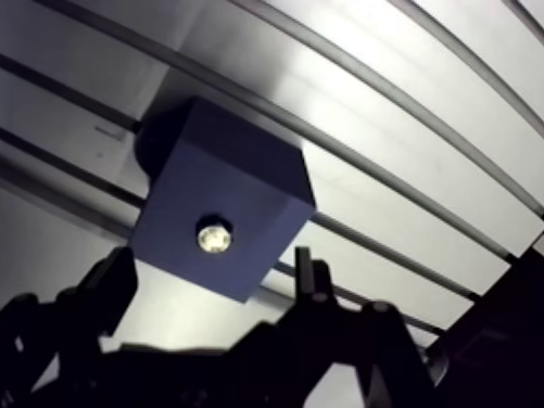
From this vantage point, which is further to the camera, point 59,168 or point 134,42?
point 59,168

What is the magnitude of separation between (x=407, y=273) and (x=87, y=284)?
25.6 centimetres

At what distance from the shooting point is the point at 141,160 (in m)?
0.249

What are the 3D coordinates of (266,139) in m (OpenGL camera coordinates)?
(-0.003, 0.038, -0.242)

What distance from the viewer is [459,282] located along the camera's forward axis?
32.9cm

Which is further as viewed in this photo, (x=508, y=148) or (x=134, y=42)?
(x=508, y=148)

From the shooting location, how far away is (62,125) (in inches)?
9.63

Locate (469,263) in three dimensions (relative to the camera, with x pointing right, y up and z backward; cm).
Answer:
(16.6, -4.9, -31.9)

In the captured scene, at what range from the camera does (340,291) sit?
0.333 m

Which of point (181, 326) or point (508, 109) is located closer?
point (508, 109)

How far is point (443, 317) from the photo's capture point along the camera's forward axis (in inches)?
13.80

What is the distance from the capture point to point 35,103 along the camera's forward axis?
23.5 cm

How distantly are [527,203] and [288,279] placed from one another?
0.210 meters

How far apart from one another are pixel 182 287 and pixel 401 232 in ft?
0.552

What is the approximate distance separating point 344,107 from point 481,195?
130 mm

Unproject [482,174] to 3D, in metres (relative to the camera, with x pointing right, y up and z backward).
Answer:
(0.153, 0.023, -0.276)

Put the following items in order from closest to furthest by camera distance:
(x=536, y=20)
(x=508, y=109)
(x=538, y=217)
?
1. (x=536, y=20)
2. (x=508, y=109)
3. (x=538, y=217)

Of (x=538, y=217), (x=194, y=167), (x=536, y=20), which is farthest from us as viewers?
(x=538, y=217)

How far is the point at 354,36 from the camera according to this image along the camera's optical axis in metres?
0.225

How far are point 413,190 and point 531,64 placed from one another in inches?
5.03

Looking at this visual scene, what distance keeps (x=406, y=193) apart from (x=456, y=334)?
1803mm

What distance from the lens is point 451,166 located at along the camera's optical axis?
0.272 m

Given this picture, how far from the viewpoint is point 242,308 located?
32.2 centimetres
